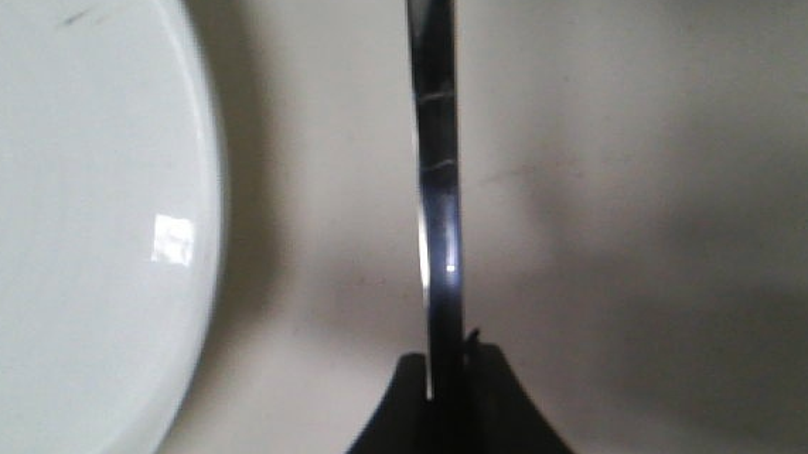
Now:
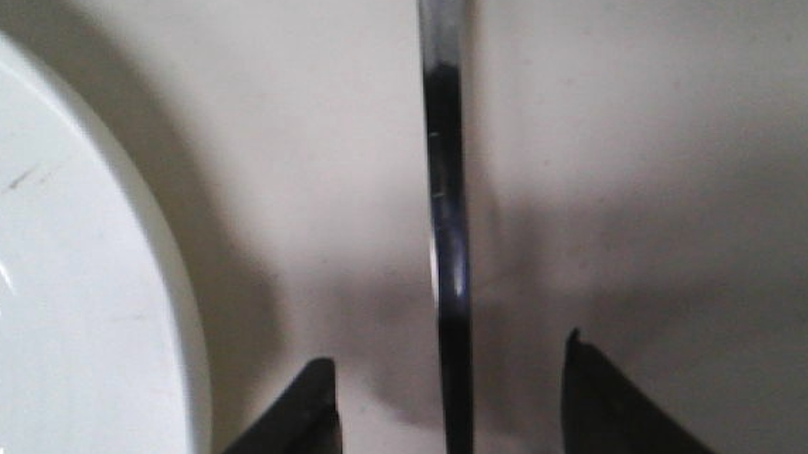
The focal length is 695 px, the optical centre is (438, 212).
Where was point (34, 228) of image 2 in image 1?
[84, 64]
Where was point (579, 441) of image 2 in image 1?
on the gripper
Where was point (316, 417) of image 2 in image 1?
on the gripper
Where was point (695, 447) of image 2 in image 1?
on the gripper
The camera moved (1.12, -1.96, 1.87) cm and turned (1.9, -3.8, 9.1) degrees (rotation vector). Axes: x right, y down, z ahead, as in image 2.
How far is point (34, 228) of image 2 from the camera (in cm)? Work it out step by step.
Same point in image 1: (84, 64)
Lens distortion: small
Without the rotation = (84, 64) rotated by (-1.9, 3.8, -9.1) degrees = (125, 144)
Disparity in x = 125 - 34 = 91 px
Pixels from centre = 125 - 438 = -313 px
Depth = (focal length × move right - pixels from centre × move ahead) / disparity = (695 × 1.12 - (-313) × 1.87) / 91 = (778.4 - (-585.31)) / 91 = 1363.71 / 91 = 15.0 cm
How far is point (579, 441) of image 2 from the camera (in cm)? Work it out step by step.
Same point in image 1: it moves with the camera, so can't triangulate
Depth ≈ 10.3 cm
